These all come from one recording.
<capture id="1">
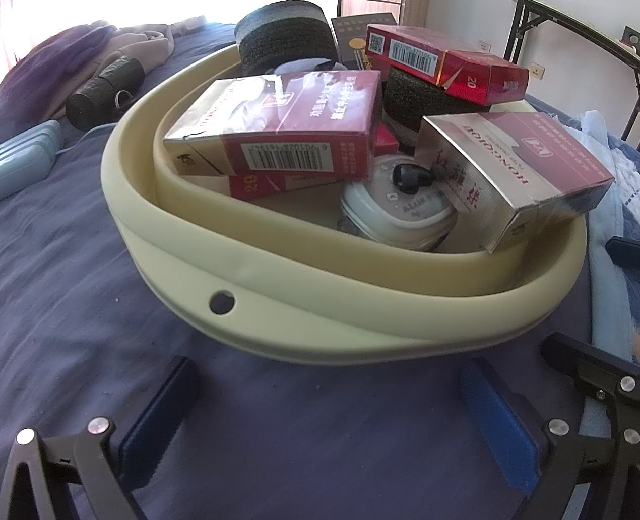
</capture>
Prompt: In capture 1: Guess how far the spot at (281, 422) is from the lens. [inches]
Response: Approximately 4.0 inches

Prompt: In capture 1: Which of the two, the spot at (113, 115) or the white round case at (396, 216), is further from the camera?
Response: The spot at (113, 115)

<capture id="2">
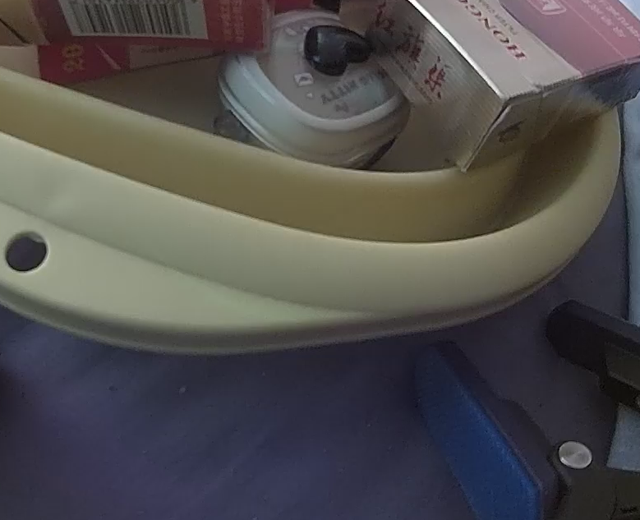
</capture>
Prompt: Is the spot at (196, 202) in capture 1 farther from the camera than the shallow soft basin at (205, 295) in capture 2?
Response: Yes

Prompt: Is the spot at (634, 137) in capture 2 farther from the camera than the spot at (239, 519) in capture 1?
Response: Yes

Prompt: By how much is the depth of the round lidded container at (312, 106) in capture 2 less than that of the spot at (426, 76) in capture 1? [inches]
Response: 1.0 inches

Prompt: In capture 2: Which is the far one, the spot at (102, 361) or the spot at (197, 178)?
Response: The spot at (102, 361)

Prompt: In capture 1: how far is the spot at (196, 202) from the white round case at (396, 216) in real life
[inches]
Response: Approximately 2.5 inches

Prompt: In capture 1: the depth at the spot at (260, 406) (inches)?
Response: Approximately 4.1 inches

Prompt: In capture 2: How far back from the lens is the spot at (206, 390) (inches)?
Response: Approximately 4.4 inches

